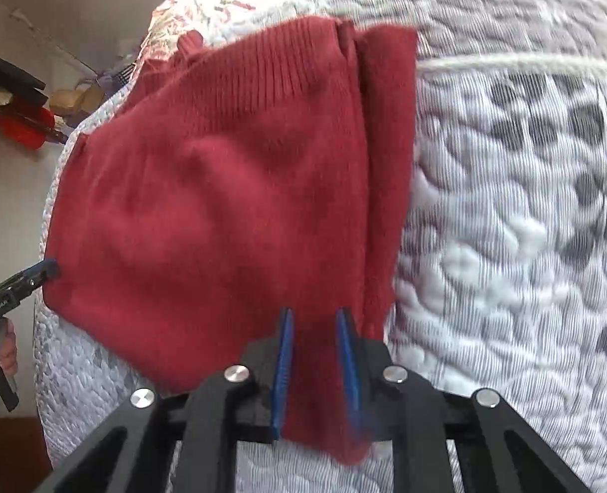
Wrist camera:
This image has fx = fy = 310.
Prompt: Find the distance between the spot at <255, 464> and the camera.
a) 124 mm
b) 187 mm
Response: b

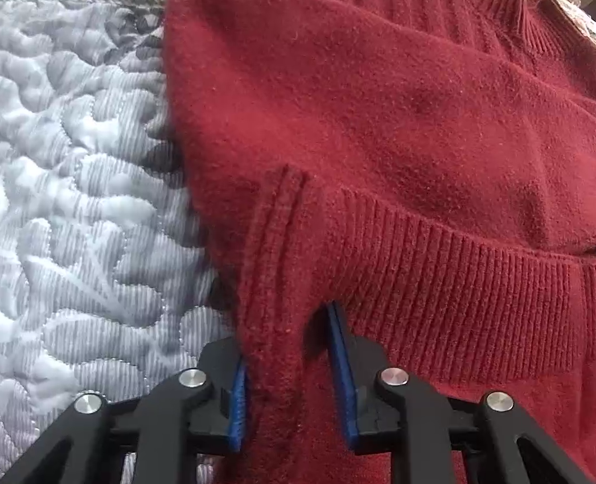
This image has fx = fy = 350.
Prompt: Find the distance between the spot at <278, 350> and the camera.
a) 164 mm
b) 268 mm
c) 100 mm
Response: c

